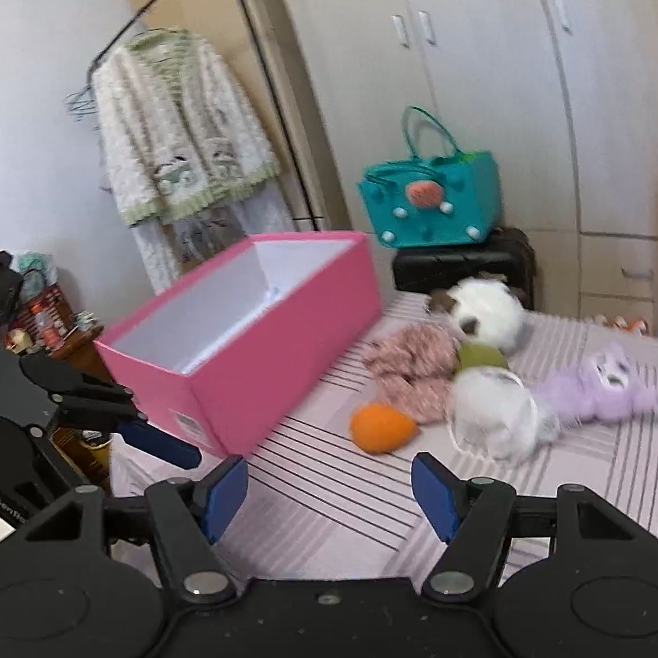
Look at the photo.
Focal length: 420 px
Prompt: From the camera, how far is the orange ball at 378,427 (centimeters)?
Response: ~33.5 cm

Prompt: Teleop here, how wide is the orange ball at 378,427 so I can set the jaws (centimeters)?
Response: ~5.0 cm

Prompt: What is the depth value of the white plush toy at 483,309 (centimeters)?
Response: ~38.2 cm

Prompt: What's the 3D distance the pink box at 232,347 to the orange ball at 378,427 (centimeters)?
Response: ~13.9 cm

